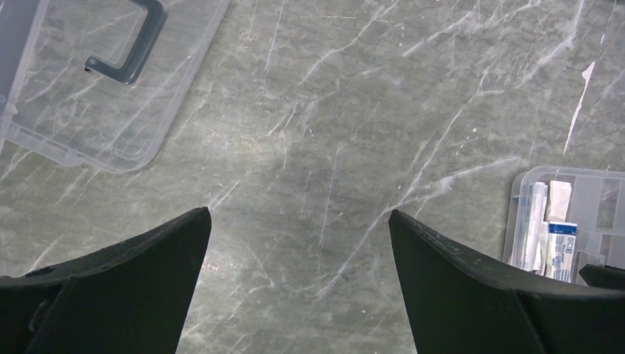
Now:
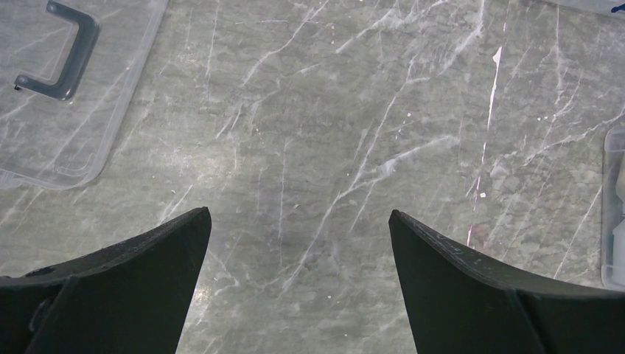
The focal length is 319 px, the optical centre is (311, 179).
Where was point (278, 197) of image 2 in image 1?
[323, 202]
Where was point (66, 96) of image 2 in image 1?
[129, 80]
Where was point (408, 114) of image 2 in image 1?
[474, 129]
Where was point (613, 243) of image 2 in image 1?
out of view
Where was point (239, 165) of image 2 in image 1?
[288, 166]
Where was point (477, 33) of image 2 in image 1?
[568, 44]
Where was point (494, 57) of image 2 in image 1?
[584, 73]
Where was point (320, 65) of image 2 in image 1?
[384, 68]
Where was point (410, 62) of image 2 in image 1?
[484, 72]
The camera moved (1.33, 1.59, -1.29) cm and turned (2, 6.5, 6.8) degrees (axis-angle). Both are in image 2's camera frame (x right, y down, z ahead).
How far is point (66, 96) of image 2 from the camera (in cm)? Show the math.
In image 1: (129, 80)
Lens distortion: small
Corrected for the turn = (129, 80) rotated by (-2, -6.5, -6.8) degrees = (69, 111)
Shift in y = 111 - 96 = 15 px
Pixels from centre = 111 - 179 = -68 px
Depth = (focal length × move down - pixels from centre × move ahead) / shift = (319 × 1.59 - (-68) × (-1.29)) / 15 = (507.21 - 87.72) / 15 = 419.49 / 15 = 28.0 cm
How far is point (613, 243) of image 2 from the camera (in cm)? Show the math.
In image 1: out of view, so can't triangulate
Depth ≈ 40.0 cm
